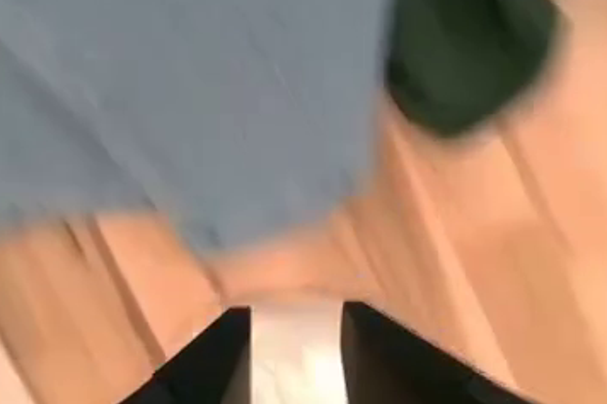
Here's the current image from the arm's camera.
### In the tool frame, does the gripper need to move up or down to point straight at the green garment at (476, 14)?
For pointing at the green garment at (476, 14), the required vertical shift in the tool frame is up.

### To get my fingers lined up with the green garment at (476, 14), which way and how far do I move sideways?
The off-center distance of the green garment at (476, 14) from the gripper centerline is 9.8 centimetres to the right.

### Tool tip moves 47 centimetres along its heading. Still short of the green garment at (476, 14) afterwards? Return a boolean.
False

